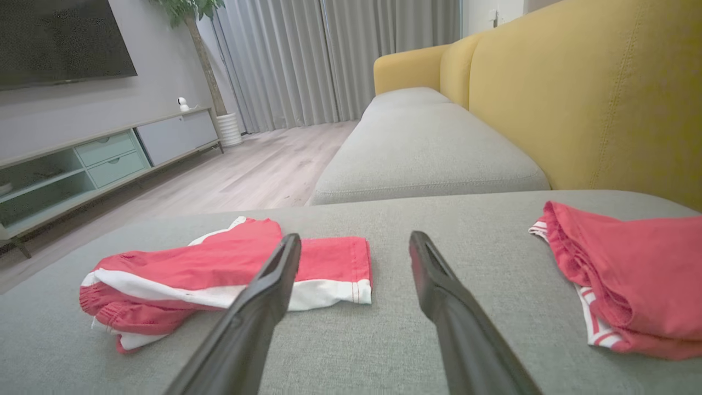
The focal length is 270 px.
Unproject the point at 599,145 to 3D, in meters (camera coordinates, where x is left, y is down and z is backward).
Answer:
(-0.449, -0.134, -0.473)

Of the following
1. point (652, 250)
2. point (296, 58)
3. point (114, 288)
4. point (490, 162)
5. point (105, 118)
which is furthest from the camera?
point (296, 58)

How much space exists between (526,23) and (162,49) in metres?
3.195

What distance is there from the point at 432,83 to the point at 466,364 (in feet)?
9.250

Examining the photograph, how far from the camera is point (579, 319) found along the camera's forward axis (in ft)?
0.688

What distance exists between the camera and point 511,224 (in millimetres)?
335

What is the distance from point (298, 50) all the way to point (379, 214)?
367.4cm

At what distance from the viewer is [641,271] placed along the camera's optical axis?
0.209 m

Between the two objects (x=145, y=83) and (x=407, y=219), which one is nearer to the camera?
(x=407, y=219)

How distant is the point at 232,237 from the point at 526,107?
2.594 ft

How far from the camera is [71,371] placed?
0.802ft

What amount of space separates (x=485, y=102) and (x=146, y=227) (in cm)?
123.2

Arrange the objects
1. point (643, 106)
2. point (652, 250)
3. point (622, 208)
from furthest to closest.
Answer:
point (643, 106) > point (622, 208) > point (652, 250)

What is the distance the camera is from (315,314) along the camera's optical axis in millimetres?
252

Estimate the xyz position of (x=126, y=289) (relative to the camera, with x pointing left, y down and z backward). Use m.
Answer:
(0.216, 0.067, -0.255)

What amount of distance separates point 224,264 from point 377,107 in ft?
5.323

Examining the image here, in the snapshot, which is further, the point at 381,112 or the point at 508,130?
the point at 381,112

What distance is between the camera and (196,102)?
2998mm

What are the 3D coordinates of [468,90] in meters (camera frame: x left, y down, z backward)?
(-0.638, -0.709, -1.466)

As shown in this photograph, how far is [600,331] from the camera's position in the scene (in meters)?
0.194

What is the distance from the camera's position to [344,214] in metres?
0.429

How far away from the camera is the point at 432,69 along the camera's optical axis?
2.426 m

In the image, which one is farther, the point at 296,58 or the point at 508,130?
the point at 296,58
